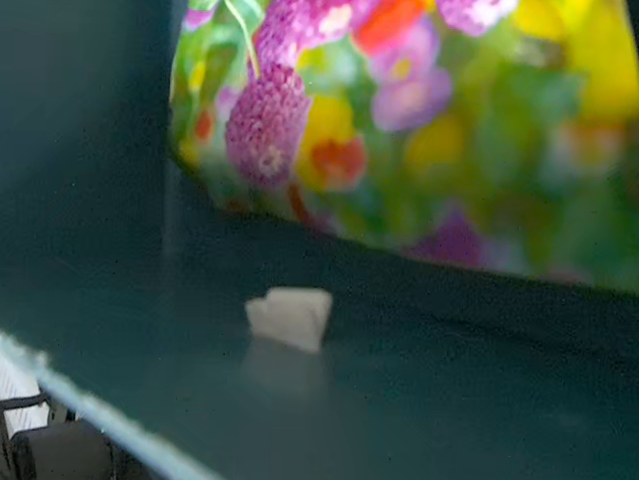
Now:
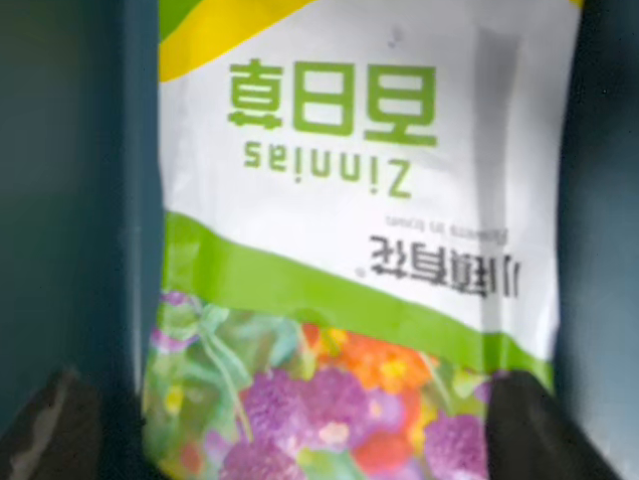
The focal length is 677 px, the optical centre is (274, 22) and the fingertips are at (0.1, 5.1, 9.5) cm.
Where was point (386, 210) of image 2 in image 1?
out of view
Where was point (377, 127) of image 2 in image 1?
out of view
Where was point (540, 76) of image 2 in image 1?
out of view
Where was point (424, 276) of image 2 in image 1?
out of view
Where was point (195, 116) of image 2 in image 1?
out of view
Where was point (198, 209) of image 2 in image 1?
out of view
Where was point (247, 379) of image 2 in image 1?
[260, 15]
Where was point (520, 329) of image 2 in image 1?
out of view
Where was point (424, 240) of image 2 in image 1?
out of view
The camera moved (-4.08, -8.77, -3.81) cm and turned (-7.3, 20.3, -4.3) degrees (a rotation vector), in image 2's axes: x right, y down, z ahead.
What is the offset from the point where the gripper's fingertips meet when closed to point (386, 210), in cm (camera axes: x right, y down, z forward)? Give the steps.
Match in image 1: out of view, so can't triangulate
Depth by eye ≈ 15.8 cm
Right of the camera ≈ 2.6 cm
Down from the camera ≈ 4.1 cm
From the fingertips = (right, down, depth) − fingertips = (2.6, 4.1, 15.8) − (0.1, 5.1, 9.5) = (2.5, -1.0, 6.3) cm
Between the fingers? no
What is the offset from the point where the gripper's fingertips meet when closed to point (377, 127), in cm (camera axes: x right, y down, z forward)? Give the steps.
Match in image 1: out of view, so can't triangulate
Depth by eye ≈ 15.9 cm
Right of the camera ≈ 2.4 cm
Down from the camera ≈ 2.3 cm
From the fingertips = (right, down, depth) − fingertips = (2.4, 2.3, 15.9) − (0.1, 5.1, 9.5) = (2.3, -2.8, 6.4) cm
Between the fingers? no
